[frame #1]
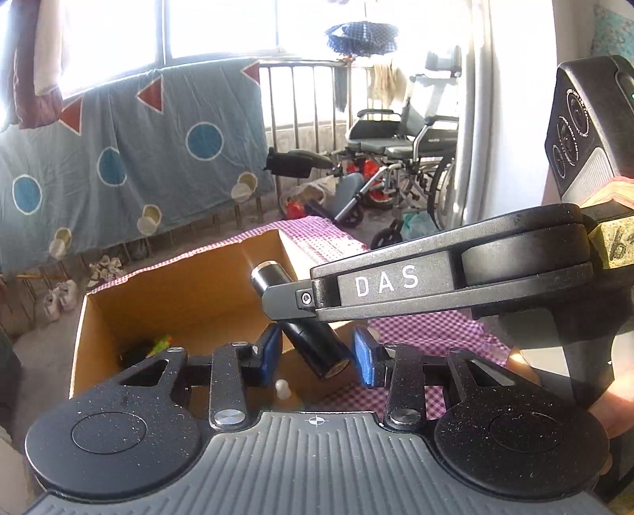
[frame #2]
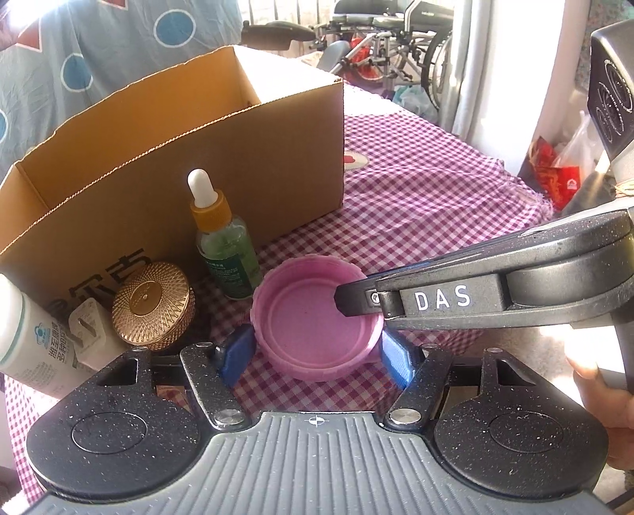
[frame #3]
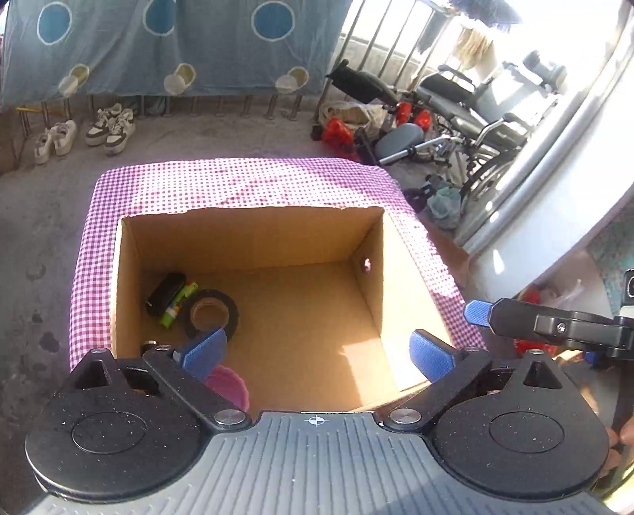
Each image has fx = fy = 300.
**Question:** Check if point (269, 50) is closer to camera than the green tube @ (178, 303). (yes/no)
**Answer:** no

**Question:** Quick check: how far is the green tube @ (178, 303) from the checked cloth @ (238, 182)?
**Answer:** It's about 23.6 cm.

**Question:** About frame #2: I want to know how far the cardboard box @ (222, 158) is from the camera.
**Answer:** It's 15.1 cm away.

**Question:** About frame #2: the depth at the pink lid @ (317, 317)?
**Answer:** 15.4 cm.

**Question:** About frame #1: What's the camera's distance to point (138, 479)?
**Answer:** The camera is 3.6 cm from point (138, 479).

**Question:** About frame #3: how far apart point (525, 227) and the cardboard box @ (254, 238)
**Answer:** Roughly 113.1 cm.

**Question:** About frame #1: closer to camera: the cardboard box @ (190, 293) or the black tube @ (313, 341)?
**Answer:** I'd say the black tube.

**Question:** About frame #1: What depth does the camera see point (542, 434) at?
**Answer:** I'd estimate 4.4 cm.

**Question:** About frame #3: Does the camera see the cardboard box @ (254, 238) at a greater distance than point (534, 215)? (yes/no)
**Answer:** no

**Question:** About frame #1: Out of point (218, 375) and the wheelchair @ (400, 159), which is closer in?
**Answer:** Point (218, 375) is closer.

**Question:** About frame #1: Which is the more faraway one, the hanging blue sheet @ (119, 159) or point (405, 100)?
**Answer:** Looks like point (405, 100).

